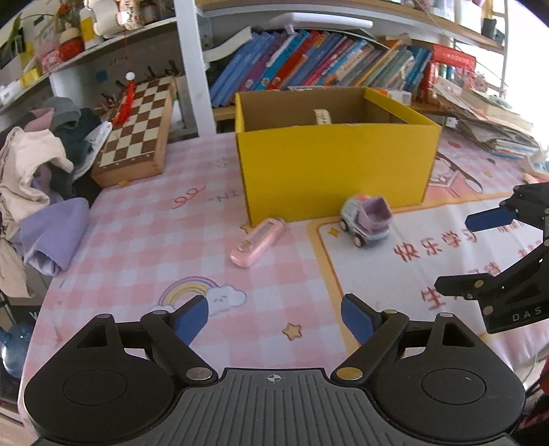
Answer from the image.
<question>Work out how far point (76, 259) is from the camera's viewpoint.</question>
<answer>Seen from the camera, point (76, 259) lies at a depth of 28.4 centimetres.</answer>
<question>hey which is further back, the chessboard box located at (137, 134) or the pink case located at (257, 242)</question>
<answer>Of the chessboard box located at (137, 134) and the pink case located at (257, 242), the one with the larger depth is the chessboard box.</answer>
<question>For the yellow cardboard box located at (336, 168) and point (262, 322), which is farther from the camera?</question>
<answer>Comparing how far the yellow cardboard box located at (336, 168) and point (262, 322) are from the camera, the farther is the yellow cardboard box located at (336, 168).</answer>
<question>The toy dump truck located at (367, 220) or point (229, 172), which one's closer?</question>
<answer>Between point (229, 172) and the toy dump truck located at (367, 220), the lens is nearest to the toy dump truck located at (367, 220).</answer>
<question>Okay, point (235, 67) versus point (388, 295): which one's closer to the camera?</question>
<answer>Between point (235, 67) and point (388, 295), the one closer to the camera is point (388, 295).</answer>
